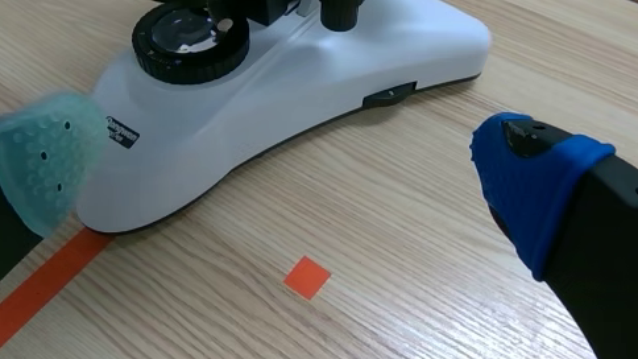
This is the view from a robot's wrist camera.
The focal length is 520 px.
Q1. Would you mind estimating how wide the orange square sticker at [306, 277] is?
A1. 0.019 meters

